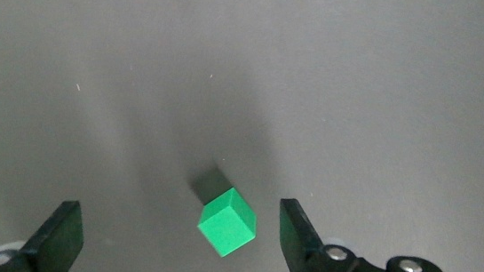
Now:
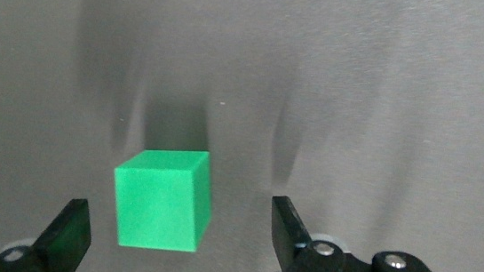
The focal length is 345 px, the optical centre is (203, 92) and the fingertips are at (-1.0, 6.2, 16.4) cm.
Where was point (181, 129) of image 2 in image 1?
[214, 184]
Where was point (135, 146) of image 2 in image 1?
[197, 206]
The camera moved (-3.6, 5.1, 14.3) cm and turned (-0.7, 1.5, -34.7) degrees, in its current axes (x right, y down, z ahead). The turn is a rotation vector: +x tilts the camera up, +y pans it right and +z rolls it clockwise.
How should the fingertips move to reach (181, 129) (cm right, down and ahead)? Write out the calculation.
Same point in image 1: (214, 184)
Lens distortion: small
Corrected for the turn = (214, 184) rotated by (0.7, -1.5, 34.7) degrees = (152, 167)
Parallax in y = 167 − 129 = 38 px
Pixels from centre = 167 − 92 = 75 px
Depth = (focal length × move down − pixels from centre × move ahead) / parallax = (345 × 5.1 − 75 × 14.3) / 38 = (1759.5 − 1072.5) / 38 = 687 / 38 = 18.1 cm
Right of the camera = (x − centre x) × depth / focal length = (181 − 203) × 18.1 / 345 = -1.2 cm
Down from the camera = (y − centre y) × depth / focal length = (129 − 92) × 18.1 / 345 = 1.9 cm
Offset = (right, down, depth) − fingertips = (-1.2, 1.9, 18.1) − (-1.0, 6.2, 16.4) = (-0.2, -4.3, 1.7) cm
Between the fingers? no
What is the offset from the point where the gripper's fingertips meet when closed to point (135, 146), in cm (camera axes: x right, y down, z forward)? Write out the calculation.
Same point in image 1: (197, 206)
Lens distortion: small
Corrected for the turn = (197, 206) rotated by (0.7, -1.5, 34.7) degrees = (126, 176)
Parallax in y = 176 − 146 = 30 px
Pixels from centre = 176 − 92 = 84 px
Depth = (focal length × move down − pixels from centre × move ahead) / parallax = (345 × 5.1 − 84 × 14.3) / 30 = (1759.5 − 1201.2) / 30 = 558.3 / 30 = 18.6 cm
Right of the camera = (x − centre x) × depth / focal length = (135 − 203) × 18.6 / 345 = -3.7 cm
Down from the camera = (y − centre y) × depth / focal length = (146 − 92) × 18.6 / 345 = 2.9 cm
Offset = (right, down, depth) − fingertips = (-3.7, 2.9, 18.6) − (-1.0, 6.2, 16.4) = (-2.7, -3.3, 2.2) cm
Between the fingers? no
